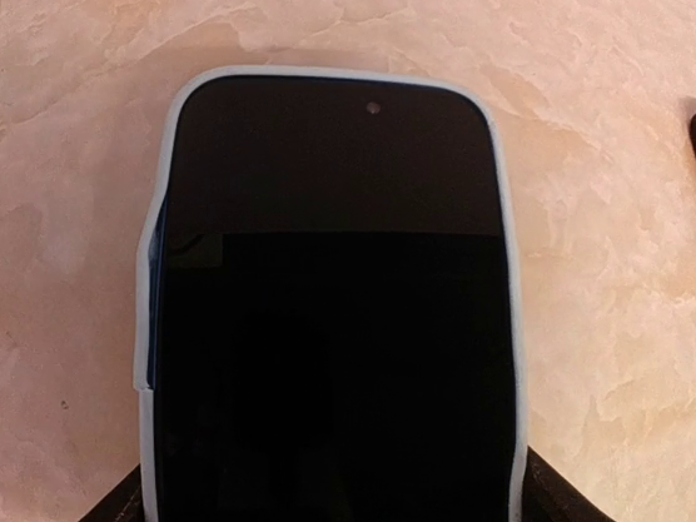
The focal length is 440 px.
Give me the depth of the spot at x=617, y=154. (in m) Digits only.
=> 0.150
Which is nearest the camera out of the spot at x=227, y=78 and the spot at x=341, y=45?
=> spot at x=227, y=78
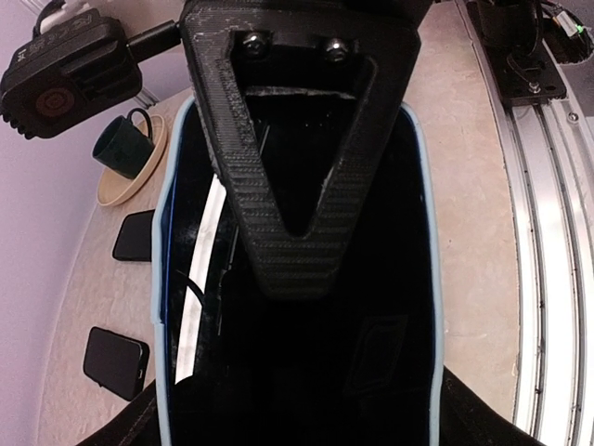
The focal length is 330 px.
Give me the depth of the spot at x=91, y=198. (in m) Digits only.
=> 0.626
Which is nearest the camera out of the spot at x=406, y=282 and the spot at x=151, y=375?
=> spot at x=406, y=282
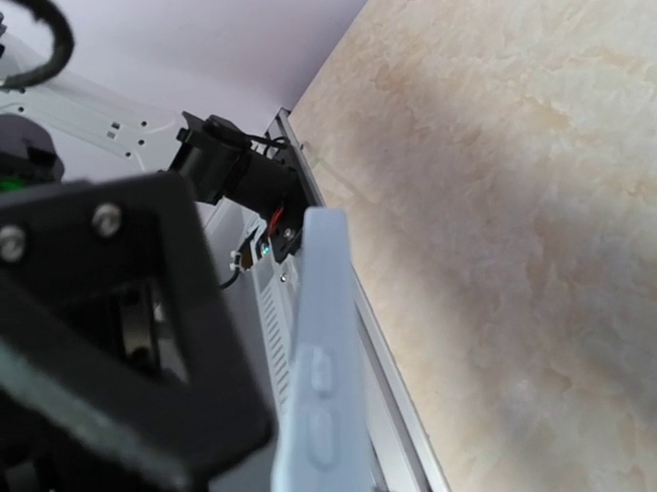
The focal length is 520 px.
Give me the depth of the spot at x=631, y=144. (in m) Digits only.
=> 0.251
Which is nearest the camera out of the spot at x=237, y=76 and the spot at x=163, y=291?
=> spot at x=163, y=291
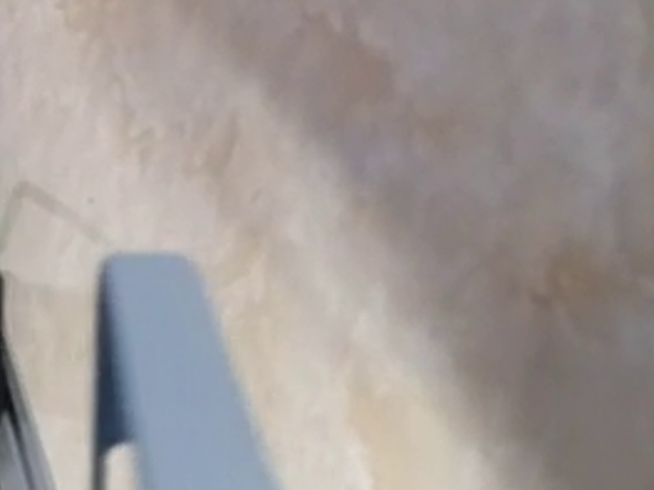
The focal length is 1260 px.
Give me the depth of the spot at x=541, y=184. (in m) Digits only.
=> 0.216
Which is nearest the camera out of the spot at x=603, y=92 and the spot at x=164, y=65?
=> spot at x=603, y=92
